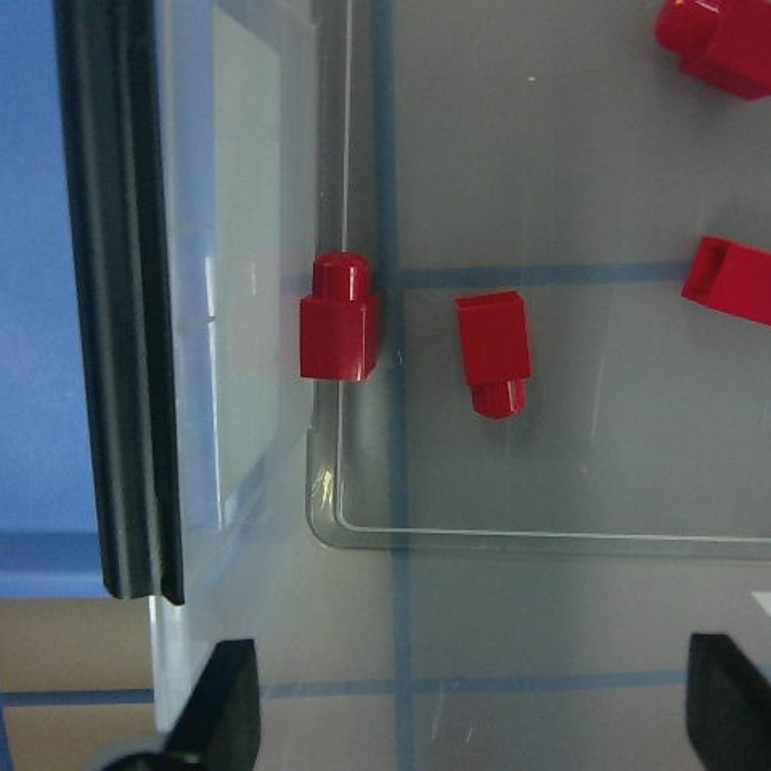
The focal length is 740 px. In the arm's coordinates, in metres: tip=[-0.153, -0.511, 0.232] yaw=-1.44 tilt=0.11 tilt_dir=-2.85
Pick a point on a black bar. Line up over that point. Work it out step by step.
Black bar: pixel (105, 36)
Going straight down, the gripper lands at: (428, 400)
Offset right in the image ≈ -0.080 m
Offset up in the image ≈ 0.136 m
Image right, in the arm's axes = (cos(yaw), sin(yaw)) = (cos(-1.44), sin(-1.44)) = (0.130, -0.991)
Image up, in the arm's axes = (-sin(yaw), cos(yaw)) = (0.991, 0.130)
Move = offset right × image right + offset up × image up = -0.080 × (0.130, -0.991) + 0.136 × (0.991, 0.130) = (0.124, 0.097) m
New position = tip + move = (-0.153, -0.511) + (0.124, 0.097) = (-0.029, -0.414) m
Distance to move = √(0.124² + 0.097²) = 0.157 m
Lined up before moving (within 0.02 m)? 0.157 ≥ 0.02, so no
